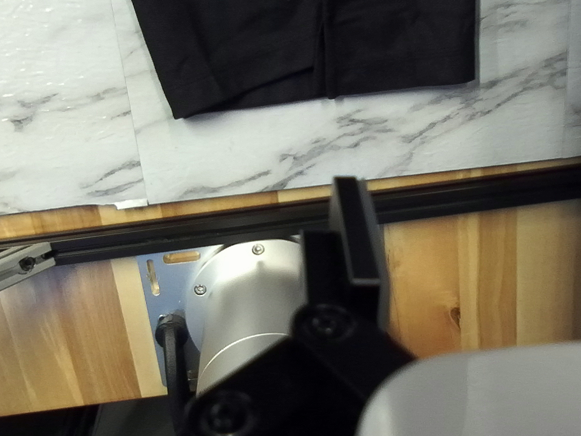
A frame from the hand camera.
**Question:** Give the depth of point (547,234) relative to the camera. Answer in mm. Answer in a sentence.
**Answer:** From the viewpoint of this photo, point (547,234) is 530 mm away.

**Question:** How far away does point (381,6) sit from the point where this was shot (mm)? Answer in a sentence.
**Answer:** Point (381,6) has a depth from the camera of 440 mm.

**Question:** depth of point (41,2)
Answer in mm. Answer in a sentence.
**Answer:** Measured from the camera, point (41,2) is 433 mm away.

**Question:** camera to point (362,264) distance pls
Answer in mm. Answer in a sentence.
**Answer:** Point (362,264) lies at roughly 115 mm from the camera.

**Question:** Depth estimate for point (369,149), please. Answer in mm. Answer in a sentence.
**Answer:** Point (369,149) sits 488 mm from the camera.

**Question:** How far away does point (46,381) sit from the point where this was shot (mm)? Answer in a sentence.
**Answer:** Seen from the camera, point (46,381) lies at a depth of 555 mm.

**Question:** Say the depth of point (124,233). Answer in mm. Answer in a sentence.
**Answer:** In this image, the depth of point (124,233) is roughly 495 mm.

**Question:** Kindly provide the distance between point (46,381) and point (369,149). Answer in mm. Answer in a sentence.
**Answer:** A string stretched from point (46,381) to point (369,149) would measure 325 mm.

